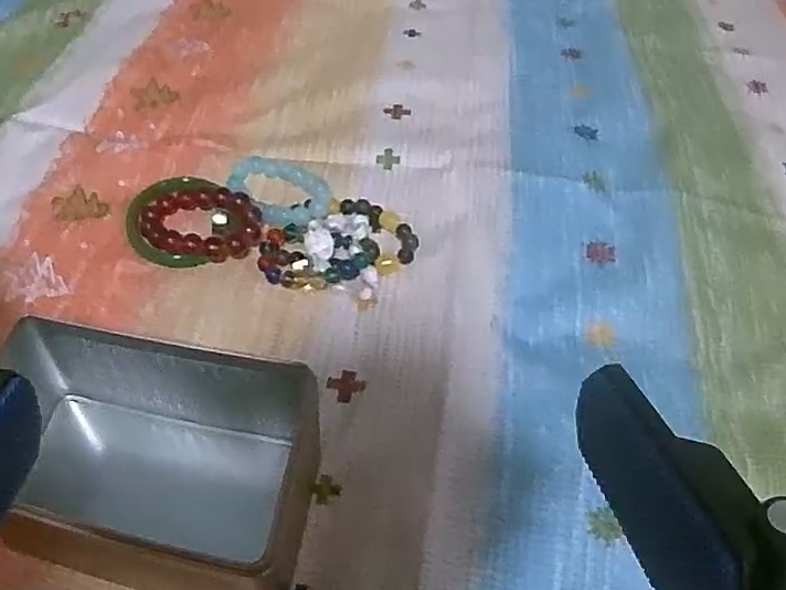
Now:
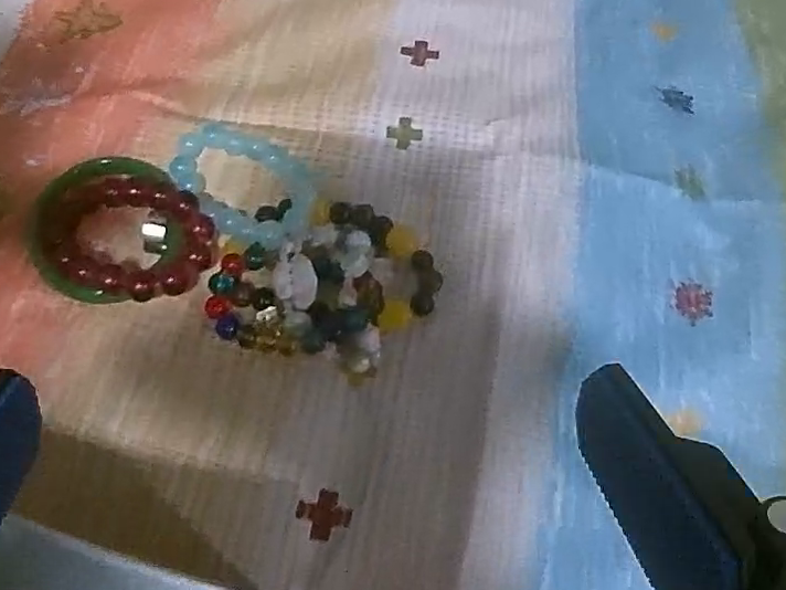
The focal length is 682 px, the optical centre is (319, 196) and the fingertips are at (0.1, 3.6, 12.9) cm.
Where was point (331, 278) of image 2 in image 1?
[343, 242]
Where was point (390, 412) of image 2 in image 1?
[387, 324]
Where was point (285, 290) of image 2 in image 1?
[312, 248]
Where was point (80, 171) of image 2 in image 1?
[160, 187]
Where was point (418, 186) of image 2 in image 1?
[399, 190]
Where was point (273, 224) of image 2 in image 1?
[301, 211]
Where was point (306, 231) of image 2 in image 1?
[324, 216]
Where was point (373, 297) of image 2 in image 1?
[371, 251]
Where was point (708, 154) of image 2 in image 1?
[610, 165]
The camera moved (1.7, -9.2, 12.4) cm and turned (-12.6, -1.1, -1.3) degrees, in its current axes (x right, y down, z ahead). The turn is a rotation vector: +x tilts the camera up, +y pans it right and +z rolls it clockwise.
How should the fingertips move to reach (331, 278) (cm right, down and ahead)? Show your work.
In image 1: (343, 242)
Lens distortion: small
Without the rotation = (343, 242) rotated by (12.6, 1.1, 1.3) degrees = (357, 92)
Parallax in y = 92 − 278 = -186 px
Pixels from centre = 92 − 196 = -104 px
Depth = (focal length × move down − pixels from centre × move ahead) ÷ parallax = (682 × (-9.2) − (-104) × 12.4) ÷ (-186) = (-6274.4 − (-1289.6)) ÷ (-186) = -4984.8 ÷ (-186) = 26.8 cm
Right of the camera = (x − centre x) × depth ÷ focal length = (331 − 319) × 26.8 ÷ 682 = 0.5 cm
Down from the camera = (y − centre y) × depth ÷ focal length = (278 − 196) × 26.8 ÷ 682 = 3.2 cm
From the fingertips = (right, down, depth) − fingertips = (0.5, 3.2, 26.8) − (0.1, 3.6, 12.9) = (0.4, -0.4, 13.9) cm
Would closing now pinch that exact spot? no
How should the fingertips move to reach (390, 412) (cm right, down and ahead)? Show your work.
In image 1: (387, 324)
Lens distortion: small
Without the rotation = (387, 324) rotated by (12.6, 1.1, 1.3) degrees = (398, 174)
Parallax in y = 174 − 412 = -238 px
Pixels from centre = 174 − 196 = -22 px
Depth = (focal length × move down − pixels from centre × move ahead) ÷ parallax = (682 × (-9.2) − (-22) × 12.4) ÷ (-238) = (-6274.4 − (-272.8)) ÷ (-238) = -6001.6 ÷ (-238) = 25.2 cm
Right of the camera ≈ 2.7 cm
Down from the camera ≈ 8.3 cm
From the fingertips = (right, down, depth) − fingertips = (2.7, 8.3, 25.2) − (0.1, 3.6, 12.9) = (2.6, 4.7, 12.3) cm
Would closing now pinch that exact spot? no
